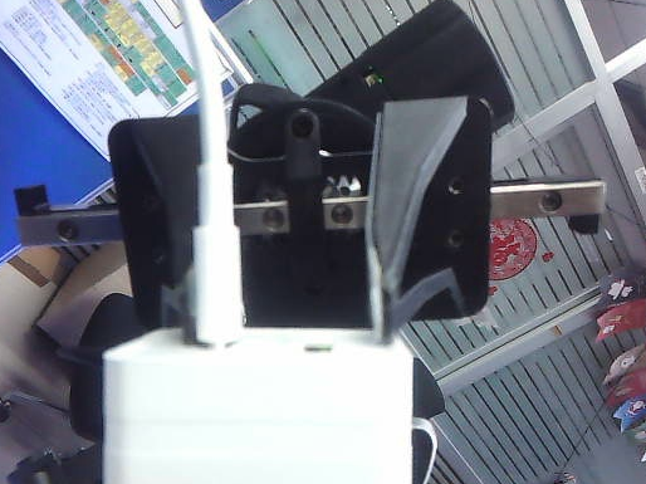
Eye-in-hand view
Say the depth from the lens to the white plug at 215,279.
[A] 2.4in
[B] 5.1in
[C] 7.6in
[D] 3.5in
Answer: [D] 3.5in
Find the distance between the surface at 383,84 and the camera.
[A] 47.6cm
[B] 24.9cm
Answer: [B] 24.9cm
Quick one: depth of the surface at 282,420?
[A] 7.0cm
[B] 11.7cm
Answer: [A] 7.0cm
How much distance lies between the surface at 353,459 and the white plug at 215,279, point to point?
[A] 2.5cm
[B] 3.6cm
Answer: [B] 3.6cm
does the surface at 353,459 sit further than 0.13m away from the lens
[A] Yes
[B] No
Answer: [B] No
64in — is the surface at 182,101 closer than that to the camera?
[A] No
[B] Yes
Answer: [B] Yes
